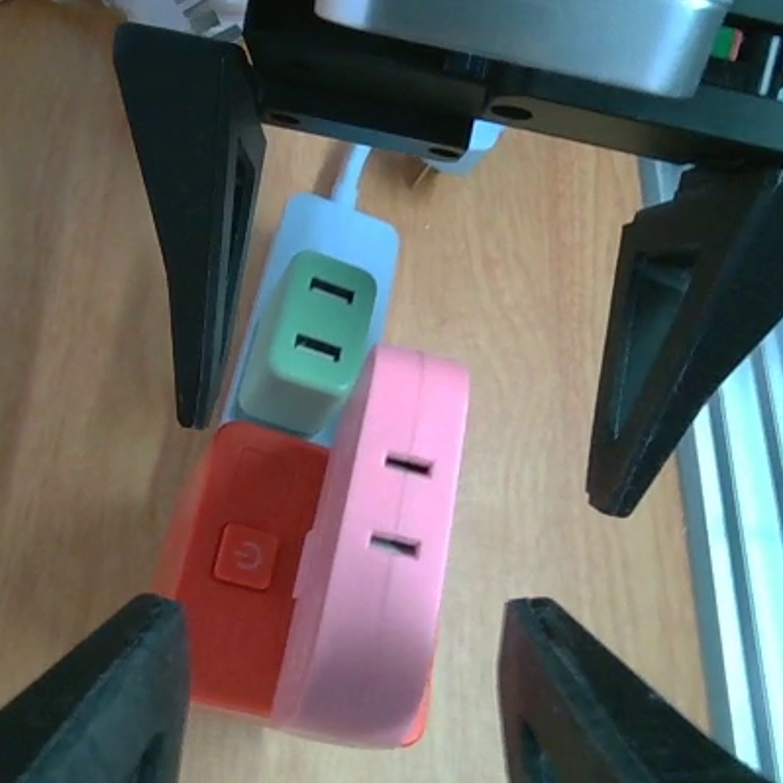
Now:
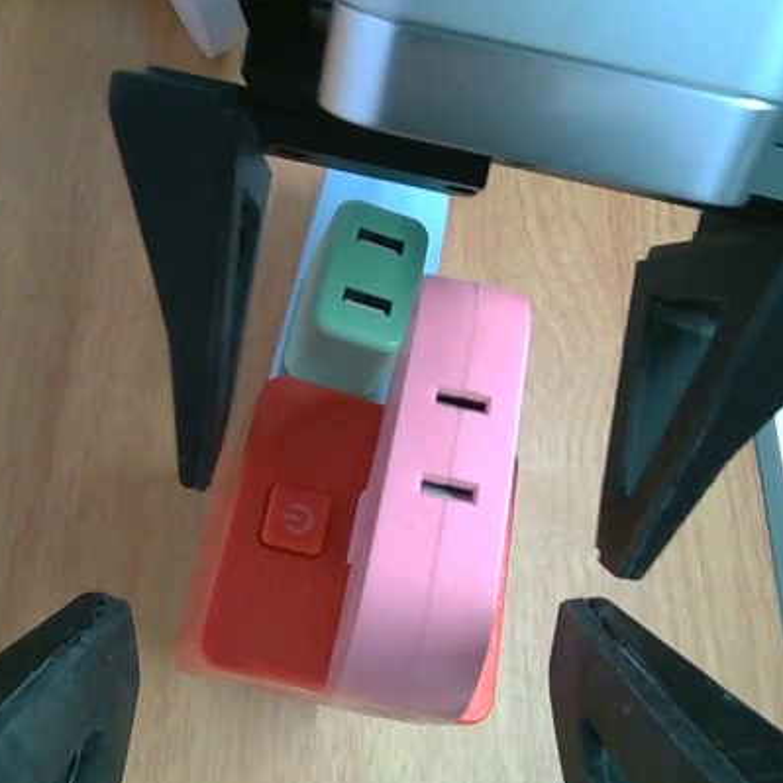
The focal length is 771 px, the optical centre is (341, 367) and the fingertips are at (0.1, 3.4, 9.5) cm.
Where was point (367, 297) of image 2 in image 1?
[318, 343]
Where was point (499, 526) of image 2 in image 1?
[438, 576]
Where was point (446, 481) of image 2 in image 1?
[393, 537]
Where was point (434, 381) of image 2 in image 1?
[384, 444]
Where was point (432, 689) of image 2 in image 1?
[377, 713]
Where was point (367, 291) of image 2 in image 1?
[318, 337]
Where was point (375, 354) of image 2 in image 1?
[325, 397]
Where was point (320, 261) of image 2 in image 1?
[274, 308]
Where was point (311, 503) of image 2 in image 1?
[260, 541]
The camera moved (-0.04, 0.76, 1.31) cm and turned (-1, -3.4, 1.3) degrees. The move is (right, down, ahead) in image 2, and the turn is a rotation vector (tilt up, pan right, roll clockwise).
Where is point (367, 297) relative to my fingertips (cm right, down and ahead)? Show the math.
Match in image 1: (318, 343)
Lens distortion: small
Corrected for the turn = (318, 343) rotated by (1, 3.4, -1.3) degrees = (363, 330)
Disparity in y = 330 - 297 = 33 px
Pixels from centre = 330 - 367 = -37 px
Depth = (focal length * move down - pixels from centre * move ahead) / disparity = (771 * 0.76 - (-37) * 1.31) / 33 = (585.96 - (-48.47)) / 33 = 634.43 / 33 = 19.2 cm
Right of the camera = (x - centre x) * depth / focal length = (367 - 341) * 19.2 / 771 = 0.6 cm
Down from the camera = (y - centre y) * depth / focal length = (297 - 367) * 19.2 / 771 = -1.7 cm
From the fingertips = (right, down, depth) - fingertips = (0.6, -1.7, 19.2) - (0.1, 3.4, 9.5) = (0.5, -5.1, 9.7) cm
Would closing now pinch that exact spot? no
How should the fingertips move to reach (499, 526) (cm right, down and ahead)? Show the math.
Match in image 1: (438, 576)
Lens distortion: small
Corrected for the turn = (438, 576) rotated by (1, 3.4, -1.3) degrees = (489, 561)
Disparity in y = 561 - 526 = 35 px
Pixels from centre = 561 - 367 = 194 px
Depth = (focal length * move down - pixels from centre * move ahead) / disparity = (771 * 0.76 - 194 * 1.31) / 35 = (585.96 - 254.14) / 35 = 331.82 / 35 = 9.5 cm
Right of the camera = (x - centre x) * depth / focal length = (499 - 341) * 9.5 / 771 = 1.9 cm
Down from the camera = (y - centre y) * depth / focal length = (526 - 367) * 9.5 / 771 = 2.0 cm
From the fingertips = (right, down, depth) - fingertips = (1.9, 2.0, 9.5) - (0.1, 3.4, 9.5) = (1.8, -1.4, 0.0) cm
Would closing now pinch that exact spot? maybe
